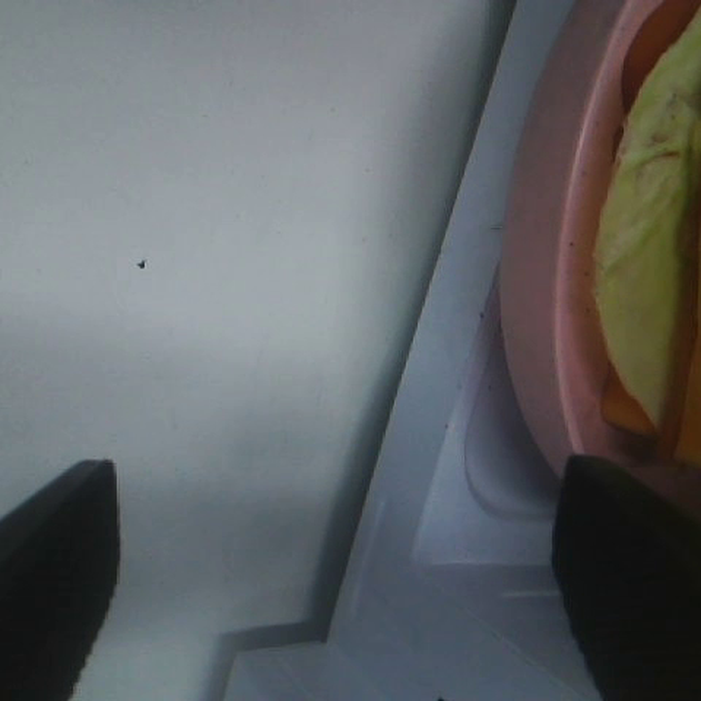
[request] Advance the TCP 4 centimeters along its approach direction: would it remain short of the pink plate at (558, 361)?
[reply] yes
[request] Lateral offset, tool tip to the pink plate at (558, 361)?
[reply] right by 0.060 meters
